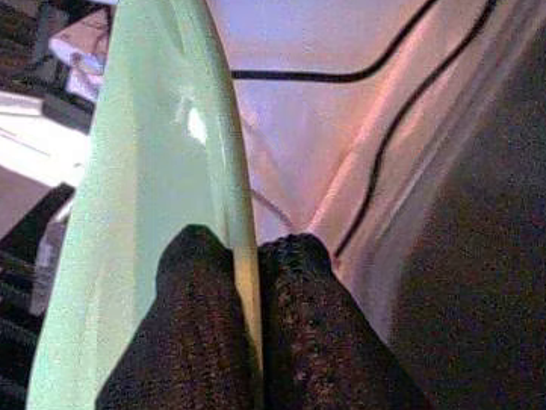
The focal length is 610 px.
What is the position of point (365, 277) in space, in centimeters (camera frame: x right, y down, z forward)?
(6.7, 5.3, 45.4)

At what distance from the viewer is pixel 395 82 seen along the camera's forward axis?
476 mm

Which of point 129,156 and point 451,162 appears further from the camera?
point 451,162

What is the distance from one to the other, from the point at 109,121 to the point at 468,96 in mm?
270

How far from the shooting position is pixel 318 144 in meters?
0.518

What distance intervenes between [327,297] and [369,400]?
1.6 centimetres

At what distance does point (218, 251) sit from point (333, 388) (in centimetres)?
2.7

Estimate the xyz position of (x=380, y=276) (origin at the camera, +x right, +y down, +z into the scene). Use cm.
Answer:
(7.4, 5.0, 43.2)

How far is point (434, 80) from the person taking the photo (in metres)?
0.460

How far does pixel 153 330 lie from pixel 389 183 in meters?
0.431

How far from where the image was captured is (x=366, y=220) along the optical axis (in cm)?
51.3

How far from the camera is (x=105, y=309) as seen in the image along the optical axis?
20.5cm

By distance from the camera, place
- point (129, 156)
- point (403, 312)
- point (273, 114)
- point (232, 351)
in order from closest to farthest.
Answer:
point (232, 351) → point (129, 156) → point (403, 312) → point (273, 114)

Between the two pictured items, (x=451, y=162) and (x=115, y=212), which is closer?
(x=115, y=212)

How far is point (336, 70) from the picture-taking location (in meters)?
0.482

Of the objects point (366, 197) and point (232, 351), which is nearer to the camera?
point (232, 351)

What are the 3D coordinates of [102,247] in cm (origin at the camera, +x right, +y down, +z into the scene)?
(-6.1, 1.5, 21.0)

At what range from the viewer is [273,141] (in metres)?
0.521

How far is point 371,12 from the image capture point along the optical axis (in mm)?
455

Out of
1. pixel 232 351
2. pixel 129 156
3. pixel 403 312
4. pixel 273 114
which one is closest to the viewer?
pixel 232 351

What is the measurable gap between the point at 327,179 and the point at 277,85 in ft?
0.313

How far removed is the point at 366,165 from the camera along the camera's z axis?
1.690 feet
